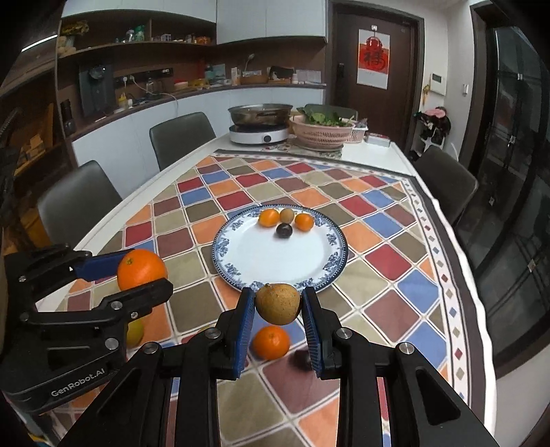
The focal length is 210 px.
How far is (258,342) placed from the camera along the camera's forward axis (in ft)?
0.667

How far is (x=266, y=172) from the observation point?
1.858 ft

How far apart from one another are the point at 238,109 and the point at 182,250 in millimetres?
638

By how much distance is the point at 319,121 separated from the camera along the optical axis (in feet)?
2.427

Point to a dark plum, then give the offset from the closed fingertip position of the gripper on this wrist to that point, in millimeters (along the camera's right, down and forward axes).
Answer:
[284,230], offset (8, -47, 221)

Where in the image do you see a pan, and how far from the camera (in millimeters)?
[257,117], 670 millimeters

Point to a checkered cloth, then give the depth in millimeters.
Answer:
(395, 261), 323 millimeters

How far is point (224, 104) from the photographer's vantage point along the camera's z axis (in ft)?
5.264

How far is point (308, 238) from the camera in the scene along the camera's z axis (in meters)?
0.360

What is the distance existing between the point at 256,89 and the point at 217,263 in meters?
1.881

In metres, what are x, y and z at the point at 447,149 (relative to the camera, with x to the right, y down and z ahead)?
(1.541, -0.802, 1.355)

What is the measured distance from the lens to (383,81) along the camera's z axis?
153.6cm

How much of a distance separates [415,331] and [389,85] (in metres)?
2.345

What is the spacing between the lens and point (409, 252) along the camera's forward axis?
1.105 ft

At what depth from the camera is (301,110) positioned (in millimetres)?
749

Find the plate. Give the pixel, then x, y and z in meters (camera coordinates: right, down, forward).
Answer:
(247,254), at (-0.049, 0.027, 0.332)

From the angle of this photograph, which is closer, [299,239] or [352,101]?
[299,239]

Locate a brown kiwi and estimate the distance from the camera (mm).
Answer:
(277,303), 102 mm

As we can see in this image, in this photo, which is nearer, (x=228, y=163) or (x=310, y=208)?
(x=310, y=208)

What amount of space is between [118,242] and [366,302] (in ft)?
1.558

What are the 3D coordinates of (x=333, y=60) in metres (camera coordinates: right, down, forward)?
(0.536, -1.727, 1.484)

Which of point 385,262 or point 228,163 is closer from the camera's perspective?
point 385,262
